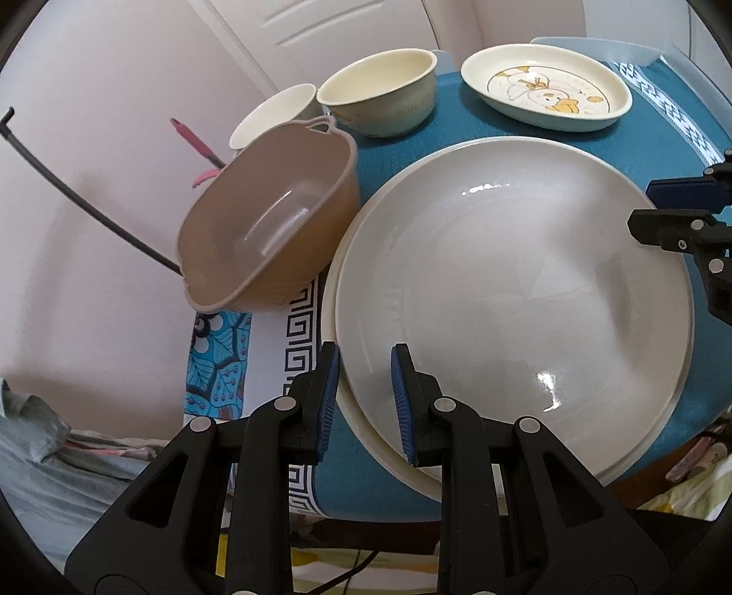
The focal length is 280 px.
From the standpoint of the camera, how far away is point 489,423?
0.232 feet

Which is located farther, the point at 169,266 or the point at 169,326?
the point at 169,326

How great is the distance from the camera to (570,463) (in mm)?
46

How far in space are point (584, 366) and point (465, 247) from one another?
10.0 cm

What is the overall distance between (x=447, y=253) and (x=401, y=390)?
3.87 inches

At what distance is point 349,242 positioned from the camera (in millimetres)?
154

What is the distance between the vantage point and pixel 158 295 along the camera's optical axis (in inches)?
22.70

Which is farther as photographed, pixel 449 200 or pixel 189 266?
pixel 189 266

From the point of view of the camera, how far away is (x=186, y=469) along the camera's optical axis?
0.047 metres

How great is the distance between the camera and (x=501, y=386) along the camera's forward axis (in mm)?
126

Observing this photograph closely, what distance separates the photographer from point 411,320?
0.149 metres

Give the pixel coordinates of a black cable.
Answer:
[82, 206]

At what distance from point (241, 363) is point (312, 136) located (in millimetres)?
186

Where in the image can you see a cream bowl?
[379, 87]

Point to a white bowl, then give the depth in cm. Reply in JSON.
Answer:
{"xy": [274, 114], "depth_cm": 28.3}

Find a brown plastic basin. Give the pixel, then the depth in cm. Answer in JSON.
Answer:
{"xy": [274, 219], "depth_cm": 25.7}

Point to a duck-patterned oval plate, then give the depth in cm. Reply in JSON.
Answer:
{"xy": [549, 87], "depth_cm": 19.6}

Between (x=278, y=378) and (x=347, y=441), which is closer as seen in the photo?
(x=347, y=441)

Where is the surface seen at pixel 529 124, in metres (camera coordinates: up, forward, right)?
(0.144, 0.187, 0.148)

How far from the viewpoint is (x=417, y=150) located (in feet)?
0.737

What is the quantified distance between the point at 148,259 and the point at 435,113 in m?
0.696

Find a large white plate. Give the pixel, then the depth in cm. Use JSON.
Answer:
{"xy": [503, 284], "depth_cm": 14.6}

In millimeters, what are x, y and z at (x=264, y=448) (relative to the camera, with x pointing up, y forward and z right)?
(-40, 58, -24)
